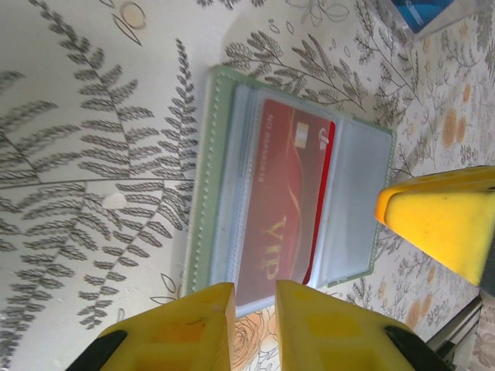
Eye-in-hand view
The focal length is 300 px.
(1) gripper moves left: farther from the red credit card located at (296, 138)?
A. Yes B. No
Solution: A
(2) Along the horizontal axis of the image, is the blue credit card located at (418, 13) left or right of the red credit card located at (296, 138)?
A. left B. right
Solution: B
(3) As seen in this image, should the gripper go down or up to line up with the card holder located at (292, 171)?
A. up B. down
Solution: A
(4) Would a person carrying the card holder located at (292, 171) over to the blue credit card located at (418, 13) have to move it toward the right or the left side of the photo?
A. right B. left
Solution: A
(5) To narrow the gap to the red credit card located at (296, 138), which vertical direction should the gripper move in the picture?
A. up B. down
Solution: A
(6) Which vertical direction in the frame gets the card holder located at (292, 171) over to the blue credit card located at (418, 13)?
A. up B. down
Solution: A
